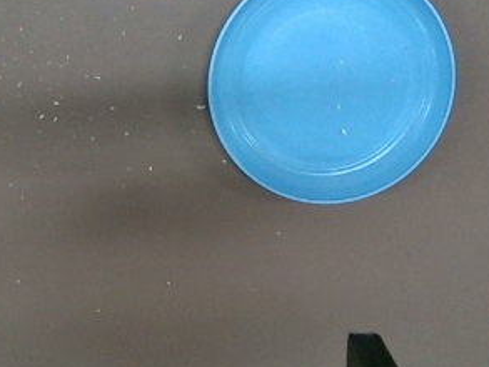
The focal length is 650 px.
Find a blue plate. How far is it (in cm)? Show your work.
Position in the image: (332, 70)
Opposite edges: (209, 81), (454, 81)
Span in the image = 454 − 209 = 245 px
Actual span ≈ 19.7 cm
Depth = focal length × actual span / span in the image = 650 × 19.7 / 245 = 52.3 cm
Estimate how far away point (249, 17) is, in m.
0.513
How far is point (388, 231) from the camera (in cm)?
56.7
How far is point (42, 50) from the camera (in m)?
0.527
